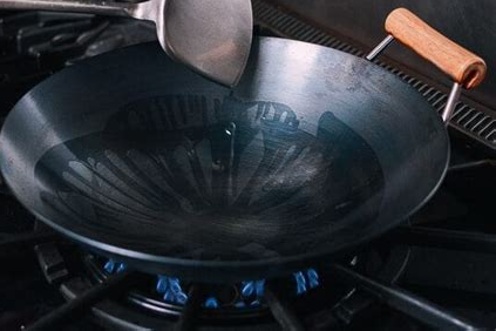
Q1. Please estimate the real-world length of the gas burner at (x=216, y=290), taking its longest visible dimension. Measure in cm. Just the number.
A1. 15.6

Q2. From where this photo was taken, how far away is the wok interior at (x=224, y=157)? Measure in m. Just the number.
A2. 1.008

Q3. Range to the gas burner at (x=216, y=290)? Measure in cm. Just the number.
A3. 87.2

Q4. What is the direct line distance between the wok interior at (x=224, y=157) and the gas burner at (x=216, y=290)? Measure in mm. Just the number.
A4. 165

